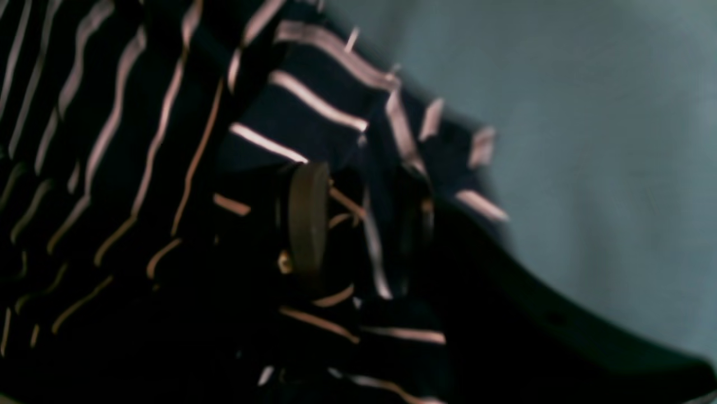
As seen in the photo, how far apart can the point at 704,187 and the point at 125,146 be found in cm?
32.0

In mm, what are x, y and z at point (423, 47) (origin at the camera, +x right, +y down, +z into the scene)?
(38, -90, 179)

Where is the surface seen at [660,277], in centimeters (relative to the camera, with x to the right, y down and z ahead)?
(17.2, 4.3, 17.3)

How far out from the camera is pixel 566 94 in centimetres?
17.6

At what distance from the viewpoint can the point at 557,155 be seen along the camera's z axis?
0.574 feet

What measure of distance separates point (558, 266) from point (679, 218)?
7.5 cm

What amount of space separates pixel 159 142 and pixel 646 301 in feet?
0.925

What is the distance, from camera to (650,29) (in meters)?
0.176

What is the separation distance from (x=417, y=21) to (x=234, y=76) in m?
0.108

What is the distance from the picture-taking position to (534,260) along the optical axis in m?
0.174

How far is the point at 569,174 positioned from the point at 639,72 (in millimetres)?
72

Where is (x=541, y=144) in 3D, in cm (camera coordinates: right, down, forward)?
(10.5, -3.3, 17.5)

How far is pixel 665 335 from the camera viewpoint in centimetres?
17.2

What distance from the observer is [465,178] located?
0.539 ft

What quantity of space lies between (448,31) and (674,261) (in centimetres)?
18.5

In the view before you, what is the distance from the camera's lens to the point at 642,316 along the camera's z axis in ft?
0.568

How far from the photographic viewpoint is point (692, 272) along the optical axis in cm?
17.3

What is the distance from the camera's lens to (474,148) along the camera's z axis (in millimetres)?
171
